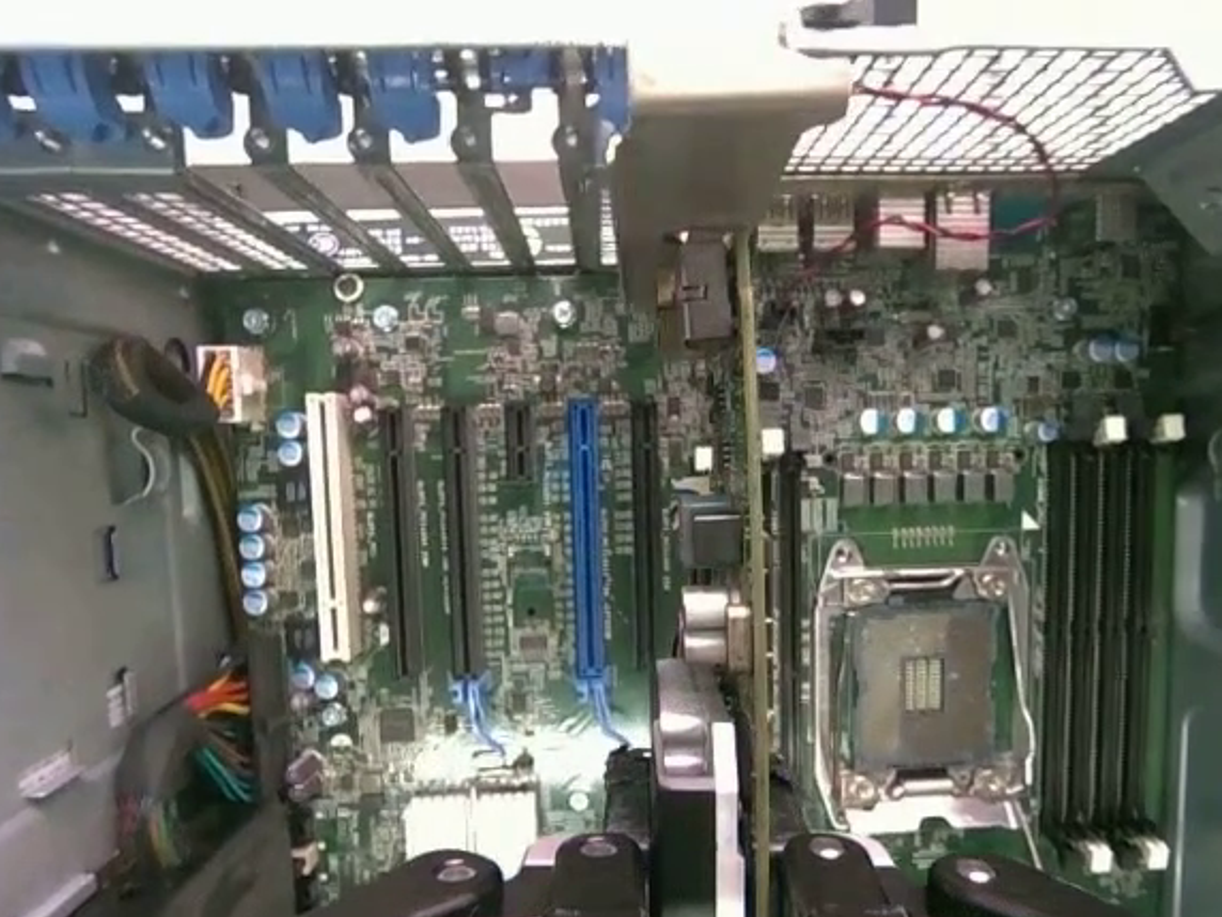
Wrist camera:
**In this photo, which edge of the CPU socket faces toward the gpu: right or left?
(A) right
(B) left**
(B) left

**If a cloth were dragged sideways across the view toward the right, which would be the final one it met, the gpu or the CPU socket?
(A) the gpu
(B) the CPU socket**
(B) the CPU socket

**If the gpu were put where the CPU socket is and the CPU socket where the gpu is, would the CPU socket be moving away from the camera?
(A) yes
(B) no**
(B) no

